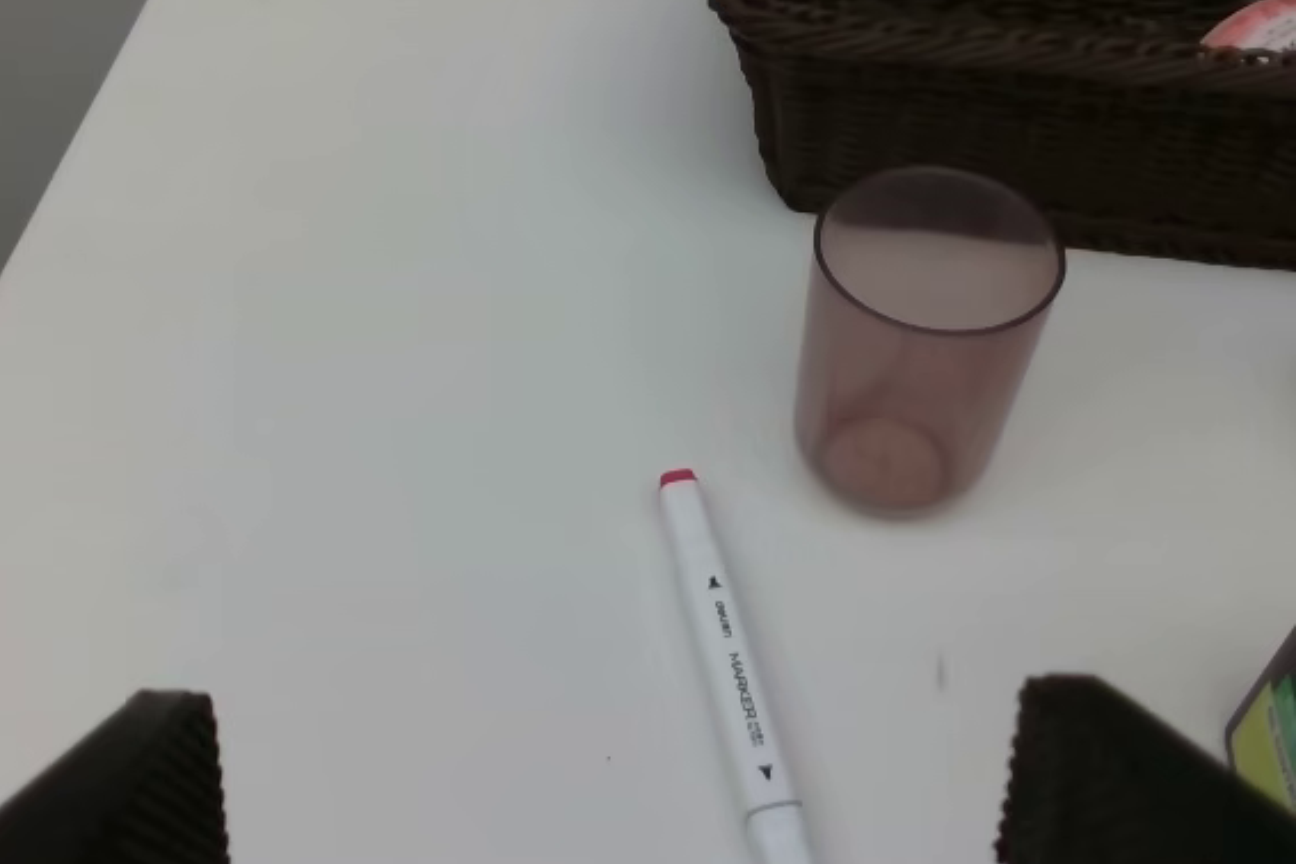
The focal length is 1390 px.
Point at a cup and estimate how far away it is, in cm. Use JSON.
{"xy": [929, 344], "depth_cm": 34.3}
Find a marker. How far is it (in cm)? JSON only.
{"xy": [741, 691], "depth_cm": 35.9}
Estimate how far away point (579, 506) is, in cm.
41.2
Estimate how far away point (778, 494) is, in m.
0.413
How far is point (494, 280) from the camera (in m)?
0.474
